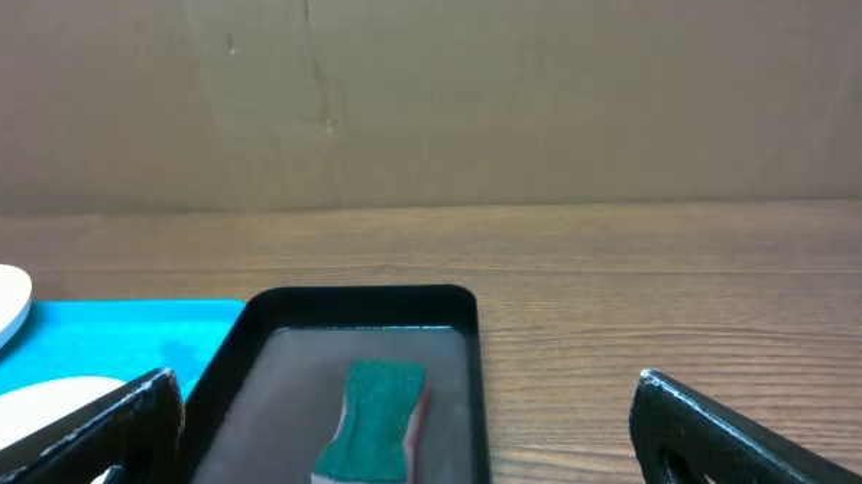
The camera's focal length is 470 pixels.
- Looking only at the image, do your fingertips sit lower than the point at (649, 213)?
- Yes
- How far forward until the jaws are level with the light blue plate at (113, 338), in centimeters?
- 26.4 centimeters
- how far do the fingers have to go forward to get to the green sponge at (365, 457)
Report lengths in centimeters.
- 11.2 centimeters
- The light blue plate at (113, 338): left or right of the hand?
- Left
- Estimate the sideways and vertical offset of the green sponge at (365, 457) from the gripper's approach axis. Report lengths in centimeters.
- 2.2 centimeters left; 15.8 centimeters down
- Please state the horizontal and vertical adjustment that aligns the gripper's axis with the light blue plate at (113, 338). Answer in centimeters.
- 26.3 centimeters left; 19.8 centimeters down
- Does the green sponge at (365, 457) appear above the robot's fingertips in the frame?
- No
